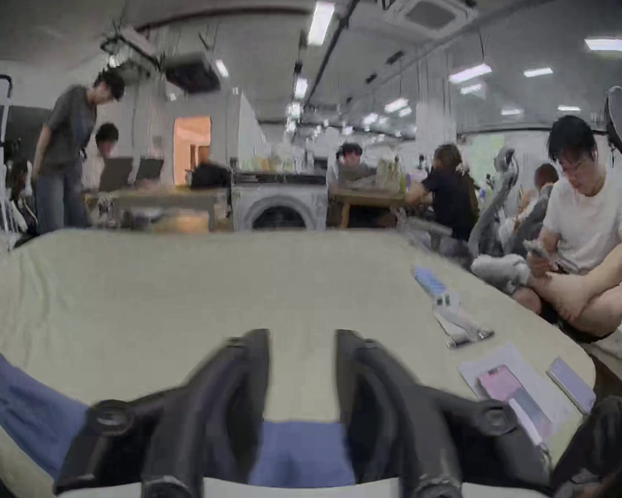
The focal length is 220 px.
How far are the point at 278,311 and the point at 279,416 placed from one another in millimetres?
276

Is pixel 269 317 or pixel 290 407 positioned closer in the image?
pixel 290 407

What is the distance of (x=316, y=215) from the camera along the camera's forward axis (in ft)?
4.603

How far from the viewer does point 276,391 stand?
0.281 metres

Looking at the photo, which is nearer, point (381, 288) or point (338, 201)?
point (381, 288)

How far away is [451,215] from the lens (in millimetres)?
1145

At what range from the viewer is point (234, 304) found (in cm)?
52.1

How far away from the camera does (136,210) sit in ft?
3.442

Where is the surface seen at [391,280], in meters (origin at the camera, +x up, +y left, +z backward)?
(-0.105, -0.265, -0.700)

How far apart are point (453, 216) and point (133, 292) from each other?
1515 millimetres

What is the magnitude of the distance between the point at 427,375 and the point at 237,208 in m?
1.227

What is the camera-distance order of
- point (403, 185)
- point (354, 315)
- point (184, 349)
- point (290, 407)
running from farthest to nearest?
point (403, 185)
point (354, 315)
point (184, 349)
point (290, 407)

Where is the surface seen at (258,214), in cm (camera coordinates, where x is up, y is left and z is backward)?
(20.7, 31.3, -130.2)

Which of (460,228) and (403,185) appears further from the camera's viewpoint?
(403,185)

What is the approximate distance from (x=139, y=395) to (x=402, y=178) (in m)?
1.629

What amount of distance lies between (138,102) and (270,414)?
6891 mm

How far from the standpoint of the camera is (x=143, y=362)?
27.9cm

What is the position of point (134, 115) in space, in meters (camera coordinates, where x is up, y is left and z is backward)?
(3.388, 4.550, -3.819)

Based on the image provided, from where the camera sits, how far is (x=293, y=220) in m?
1.376

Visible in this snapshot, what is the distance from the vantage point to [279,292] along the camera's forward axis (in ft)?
1.964

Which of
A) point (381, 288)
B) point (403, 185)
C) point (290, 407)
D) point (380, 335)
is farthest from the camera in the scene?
point (403, 185)

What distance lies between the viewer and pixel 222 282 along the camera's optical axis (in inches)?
24.77

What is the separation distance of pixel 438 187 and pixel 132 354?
1517 millimetres
